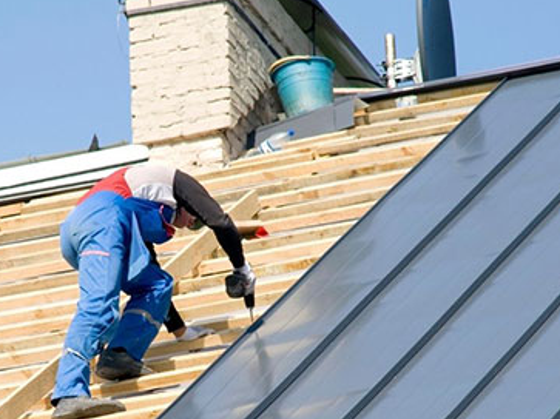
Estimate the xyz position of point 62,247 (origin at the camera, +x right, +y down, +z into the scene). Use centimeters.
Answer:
(-107, 19, 1733)

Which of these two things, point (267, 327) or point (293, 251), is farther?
point (293, 251)

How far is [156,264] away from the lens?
17.4 metres

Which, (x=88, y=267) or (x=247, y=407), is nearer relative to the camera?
(x=247, y=407)

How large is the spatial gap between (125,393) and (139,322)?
1.53ft

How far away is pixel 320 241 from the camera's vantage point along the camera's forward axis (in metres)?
19.0

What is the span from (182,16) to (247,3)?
2.87 feet

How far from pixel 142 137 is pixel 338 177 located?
14.1 feet

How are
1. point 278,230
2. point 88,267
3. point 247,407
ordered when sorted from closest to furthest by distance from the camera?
1. point 247,407
2. point 88,267
3. point 278,230

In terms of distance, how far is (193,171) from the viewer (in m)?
24.7

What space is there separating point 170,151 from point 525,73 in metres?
4.99

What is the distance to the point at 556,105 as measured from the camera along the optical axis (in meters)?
18.9

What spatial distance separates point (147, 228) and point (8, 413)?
5.12 ft

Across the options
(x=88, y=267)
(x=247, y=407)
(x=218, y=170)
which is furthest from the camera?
(x=218, y=170)

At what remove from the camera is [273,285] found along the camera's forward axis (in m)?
18.1

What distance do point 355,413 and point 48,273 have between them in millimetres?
7374

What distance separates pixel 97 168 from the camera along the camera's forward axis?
24713mm

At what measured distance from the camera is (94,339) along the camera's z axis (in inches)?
637

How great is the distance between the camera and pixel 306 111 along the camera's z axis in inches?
1008

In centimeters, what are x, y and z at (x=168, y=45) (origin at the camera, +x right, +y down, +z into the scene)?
(-83, -123, 2628)

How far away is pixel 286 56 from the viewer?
29.1 metres

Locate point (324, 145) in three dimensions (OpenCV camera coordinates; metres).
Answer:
(0.29, -0.42, 23.02)
